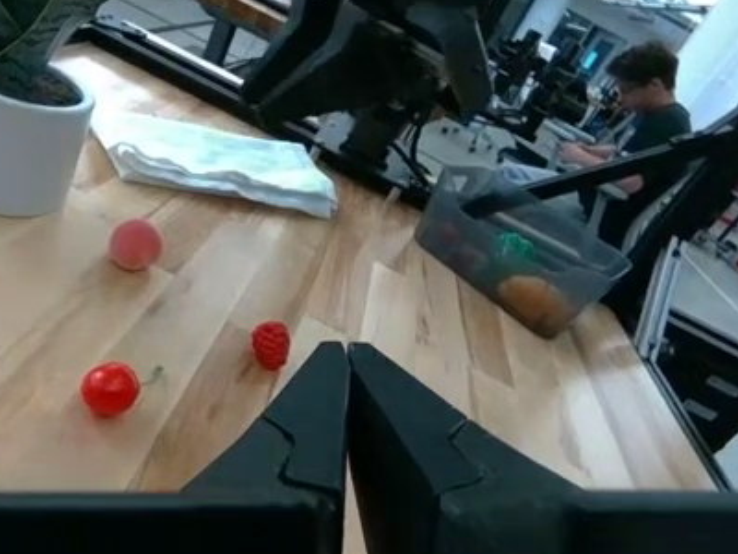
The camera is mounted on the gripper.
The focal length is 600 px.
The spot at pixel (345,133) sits 30 inches from the camera.
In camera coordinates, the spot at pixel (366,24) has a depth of 12 inches.
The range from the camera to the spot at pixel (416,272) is 23 inches.
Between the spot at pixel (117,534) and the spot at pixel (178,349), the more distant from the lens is the spot at pixel (178,349).
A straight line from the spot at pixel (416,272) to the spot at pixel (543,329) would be 5 inches long.
